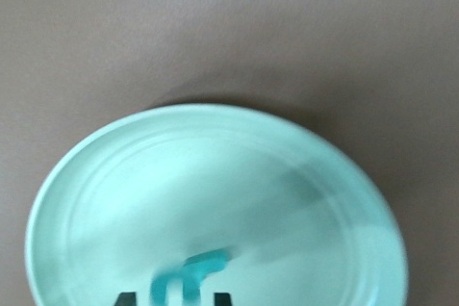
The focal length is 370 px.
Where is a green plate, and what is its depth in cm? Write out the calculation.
Location: (173, 183)
Opposite edges: (28, 275), (394, 221)
Apparent size = sqrt((394 - 28)^2 + (275 - 221)^2) = 370 px
Real size: about 19.2 cm
Distance = focal length * real size / apparent size = 370 * 19.2 / 370 = 19.2 cm
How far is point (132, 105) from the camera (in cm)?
19.2
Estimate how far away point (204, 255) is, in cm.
21.0
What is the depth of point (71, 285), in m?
0.222
